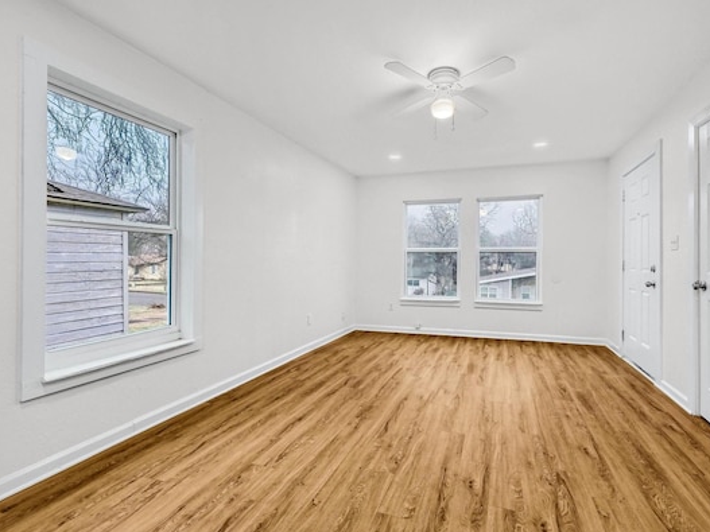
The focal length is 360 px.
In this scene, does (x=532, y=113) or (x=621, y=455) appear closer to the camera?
(x=621, y=455)

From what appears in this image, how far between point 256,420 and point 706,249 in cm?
346

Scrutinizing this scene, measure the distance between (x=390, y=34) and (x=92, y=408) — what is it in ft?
9.47

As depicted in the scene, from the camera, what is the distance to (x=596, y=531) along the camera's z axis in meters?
1.46

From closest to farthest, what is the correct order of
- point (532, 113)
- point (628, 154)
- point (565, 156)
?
point (532, 113) → point (628, 154) → point (565, 156)

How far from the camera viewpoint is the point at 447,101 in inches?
102

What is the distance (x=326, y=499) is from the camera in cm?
176

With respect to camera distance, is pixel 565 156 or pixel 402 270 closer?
pixel 565 156

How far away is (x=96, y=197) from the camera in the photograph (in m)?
2.42

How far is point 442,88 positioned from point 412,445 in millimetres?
2525

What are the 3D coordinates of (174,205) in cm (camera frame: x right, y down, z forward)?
(-142, -48, 298)

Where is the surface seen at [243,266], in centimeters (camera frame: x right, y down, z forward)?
(-104, 0, 351)

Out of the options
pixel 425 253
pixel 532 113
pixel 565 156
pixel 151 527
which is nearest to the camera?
pixel 151 527

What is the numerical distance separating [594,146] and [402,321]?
11.8 feet

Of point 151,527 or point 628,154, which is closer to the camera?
point 151,527

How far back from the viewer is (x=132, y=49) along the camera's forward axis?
250cm

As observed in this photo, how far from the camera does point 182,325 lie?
3.00m

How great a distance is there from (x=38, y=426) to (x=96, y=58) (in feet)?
6.92

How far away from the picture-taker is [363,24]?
2.14m

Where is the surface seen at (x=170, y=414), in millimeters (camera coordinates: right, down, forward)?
(-1335, 1084, 2757)

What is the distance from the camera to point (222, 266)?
129 inches

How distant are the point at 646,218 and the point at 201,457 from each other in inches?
173

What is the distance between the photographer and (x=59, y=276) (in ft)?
7.37
